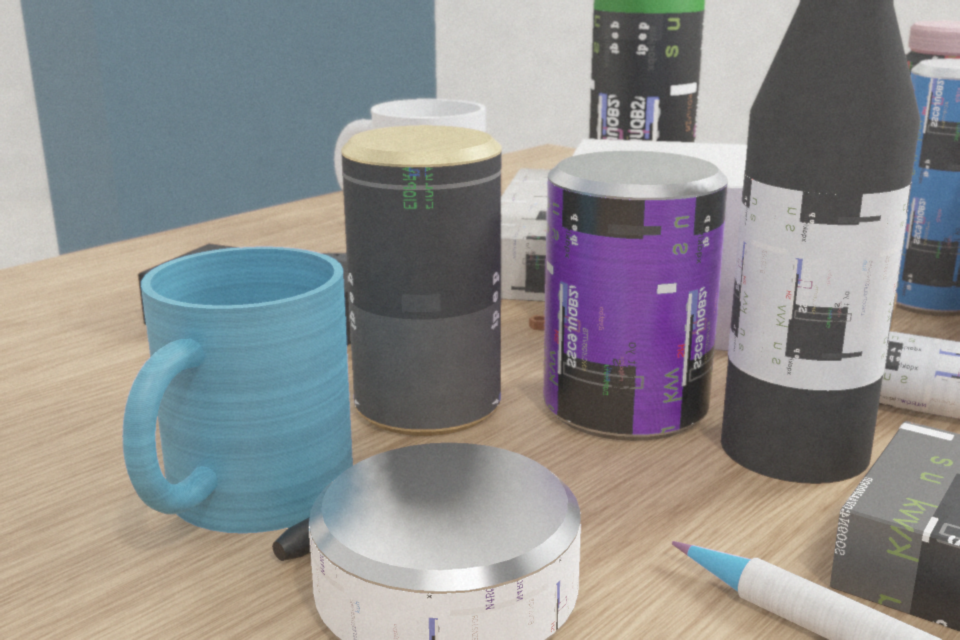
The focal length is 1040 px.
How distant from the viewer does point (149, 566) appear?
353 millimetres

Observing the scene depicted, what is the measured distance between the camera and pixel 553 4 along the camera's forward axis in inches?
132.35

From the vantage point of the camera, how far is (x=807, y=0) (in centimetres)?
36.4

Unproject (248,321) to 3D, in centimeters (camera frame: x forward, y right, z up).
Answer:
(34.5, -7.7, -0.1)

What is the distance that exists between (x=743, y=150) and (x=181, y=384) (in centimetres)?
35.4

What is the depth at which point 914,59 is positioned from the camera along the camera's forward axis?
1.965 feet

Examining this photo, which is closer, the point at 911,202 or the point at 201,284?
the point at 201,284

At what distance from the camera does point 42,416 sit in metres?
0.462

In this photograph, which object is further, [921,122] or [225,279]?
[921,122]

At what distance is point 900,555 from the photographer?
0.322m

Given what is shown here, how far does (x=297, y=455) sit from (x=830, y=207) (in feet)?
0.681

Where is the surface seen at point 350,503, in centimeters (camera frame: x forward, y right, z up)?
(32.4, -4.0, -5.7)

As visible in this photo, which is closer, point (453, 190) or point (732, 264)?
point (453, 190)

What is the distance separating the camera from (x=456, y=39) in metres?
3.399

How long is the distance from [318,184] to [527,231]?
174.5cm

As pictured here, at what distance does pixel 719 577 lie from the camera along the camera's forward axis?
1.108ft

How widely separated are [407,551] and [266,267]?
0.503 feet

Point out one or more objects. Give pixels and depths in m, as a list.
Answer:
- mug [241, 388]: 0.353 m
